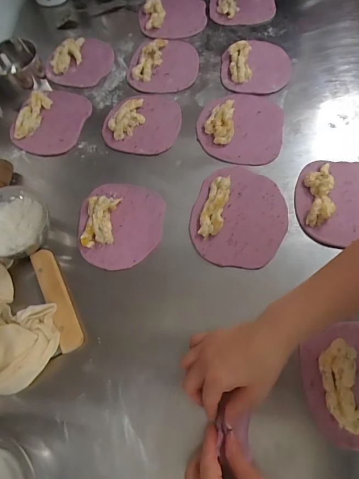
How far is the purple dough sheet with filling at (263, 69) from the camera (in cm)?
60.4
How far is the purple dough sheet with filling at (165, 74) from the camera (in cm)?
62.1
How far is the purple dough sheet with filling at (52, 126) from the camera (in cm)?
57.7
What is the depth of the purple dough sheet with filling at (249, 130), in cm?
54.7
